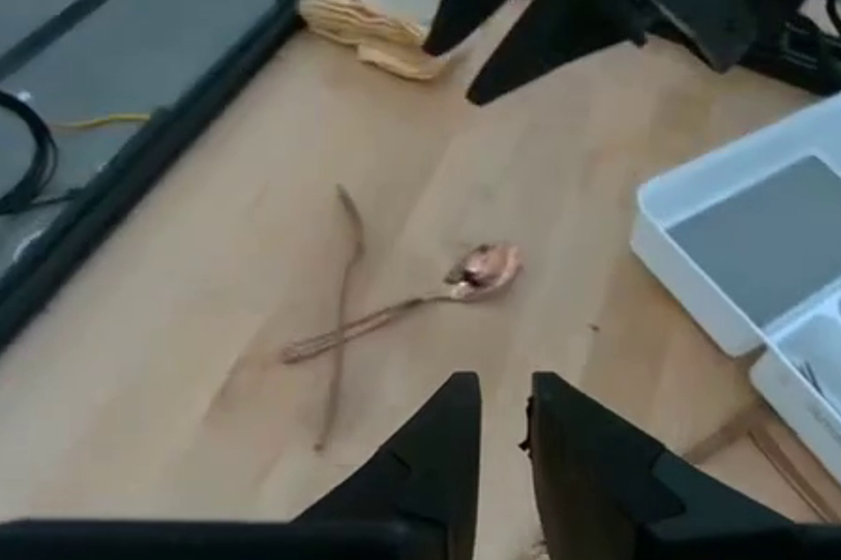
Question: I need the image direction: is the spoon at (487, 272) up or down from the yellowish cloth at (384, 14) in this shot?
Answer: down

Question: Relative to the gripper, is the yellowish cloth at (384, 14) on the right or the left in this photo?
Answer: left

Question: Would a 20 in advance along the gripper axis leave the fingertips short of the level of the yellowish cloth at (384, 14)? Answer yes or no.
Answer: no

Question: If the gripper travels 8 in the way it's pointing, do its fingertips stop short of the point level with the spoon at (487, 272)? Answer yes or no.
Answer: yes

